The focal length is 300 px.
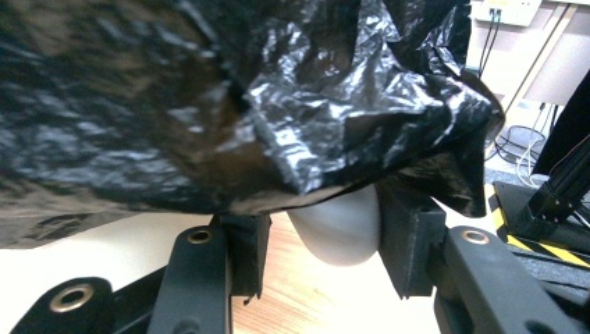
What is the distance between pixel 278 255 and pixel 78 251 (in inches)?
6.96

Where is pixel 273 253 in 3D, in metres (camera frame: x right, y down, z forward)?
(-0.019, 0.079, 0.274)

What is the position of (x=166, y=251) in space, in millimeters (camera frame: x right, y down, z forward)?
(-115, 76, 270)

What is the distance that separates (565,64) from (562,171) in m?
0.401

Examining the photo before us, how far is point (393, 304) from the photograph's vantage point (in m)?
0.243

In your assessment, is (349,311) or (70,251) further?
(70,251)

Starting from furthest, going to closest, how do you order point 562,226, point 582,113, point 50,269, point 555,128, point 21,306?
point 562,226 > point 555,128 > point 582,113 > point 50,269 > point 21,306

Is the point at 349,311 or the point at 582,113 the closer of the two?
the point at 349,311

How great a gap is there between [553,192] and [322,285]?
120.6 cm

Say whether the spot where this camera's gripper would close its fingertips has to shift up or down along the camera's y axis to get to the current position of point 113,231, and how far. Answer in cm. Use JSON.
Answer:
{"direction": "down", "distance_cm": 5.5}

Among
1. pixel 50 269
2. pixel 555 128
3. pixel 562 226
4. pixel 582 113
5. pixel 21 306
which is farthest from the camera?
pixel 562 226

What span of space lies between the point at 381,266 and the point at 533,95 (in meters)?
1.319

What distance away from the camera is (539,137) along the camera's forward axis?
1.576 m

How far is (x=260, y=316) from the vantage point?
0.230m

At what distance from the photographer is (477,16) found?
1078mm

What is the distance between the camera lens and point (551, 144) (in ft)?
3.350

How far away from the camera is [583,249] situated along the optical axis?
104.3 cm

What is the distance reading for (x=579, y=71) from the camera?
1088 mm

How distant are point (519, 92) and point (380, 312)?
1.329 metres

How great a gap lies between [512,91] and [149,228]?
1409 millimetres

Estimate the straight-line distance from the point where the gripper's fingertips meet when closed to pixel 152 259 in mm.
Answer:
214

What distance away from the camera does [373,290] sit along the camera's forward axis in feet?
0.825

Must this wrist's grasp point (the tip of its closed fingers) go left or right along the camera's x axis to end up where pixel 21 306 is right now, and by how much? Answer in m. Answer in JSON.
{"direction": "left", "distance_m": 0.213}

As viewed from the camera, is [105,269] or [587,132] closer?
[105,269]

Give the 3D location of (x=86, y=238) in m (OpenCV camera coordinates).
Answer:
(-0.190, 0.066, 0.275)

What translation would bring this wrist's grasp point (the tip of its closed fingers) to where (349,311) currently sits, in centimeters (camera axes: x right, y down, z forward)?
(3.5, 10.7, 12.4)

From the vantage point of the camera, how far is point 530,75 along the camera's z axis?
1.144 metres
